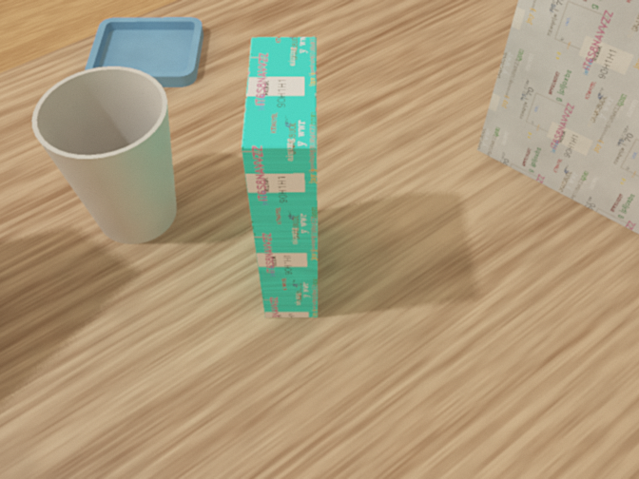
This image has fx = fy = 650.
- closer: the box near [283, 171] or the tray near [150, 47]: The box.
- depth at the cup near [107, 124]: 482 millimetres.
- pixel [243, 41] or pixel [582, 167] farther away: Pixel [243, 41].
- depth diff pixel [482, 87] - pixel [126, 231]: 121 millimetres.
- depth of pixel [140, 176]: 432 millimetres.
